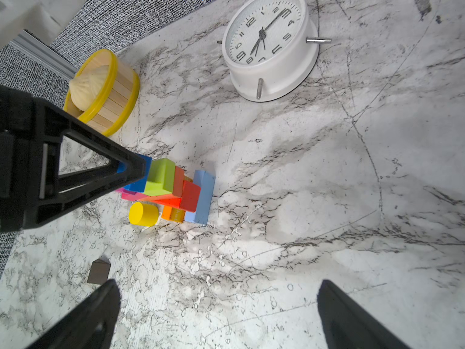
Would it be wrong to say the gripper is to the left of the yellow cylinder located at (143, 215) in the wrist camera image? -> yes
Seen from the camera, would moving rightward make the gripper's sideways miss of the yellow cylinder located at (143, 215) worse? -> yes
